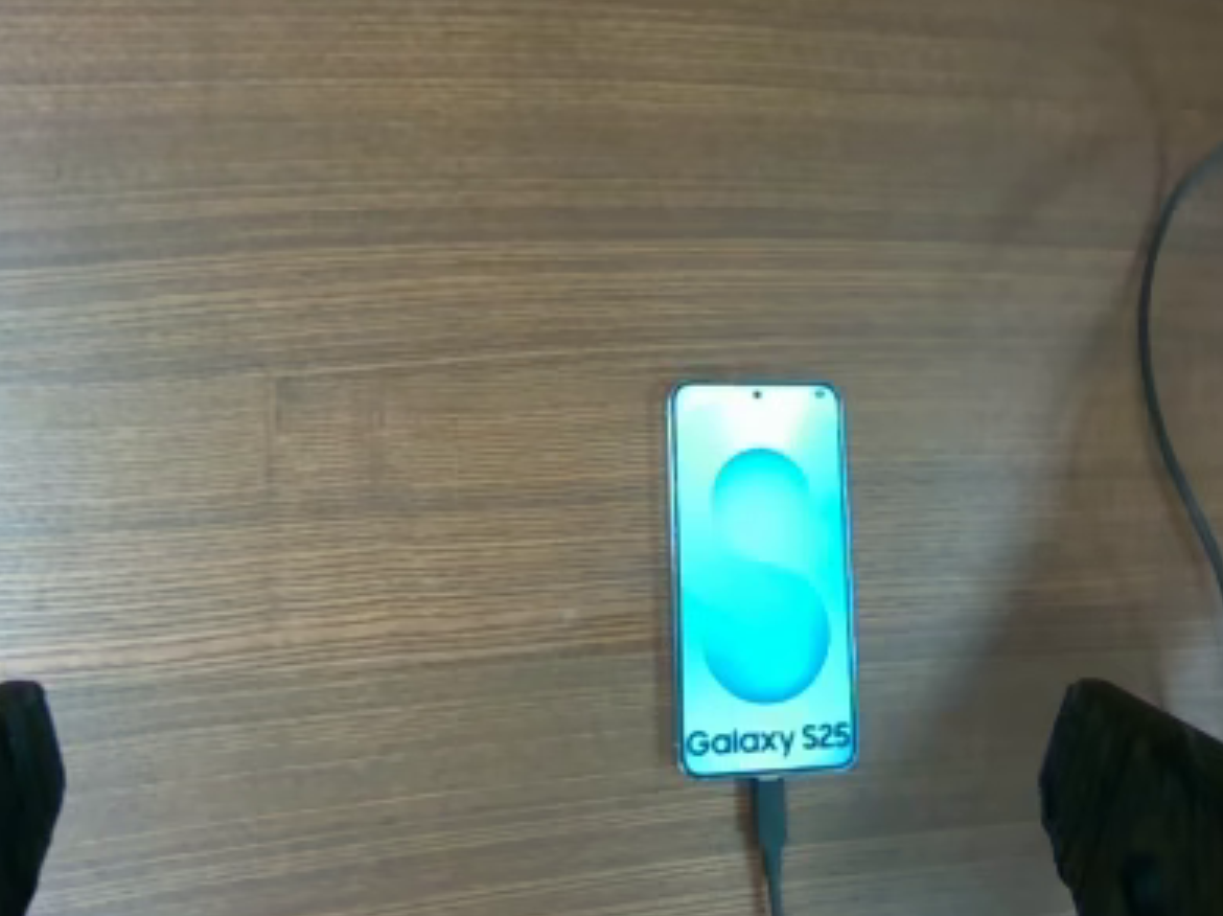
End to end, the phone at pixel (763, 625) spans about 0.144 m.
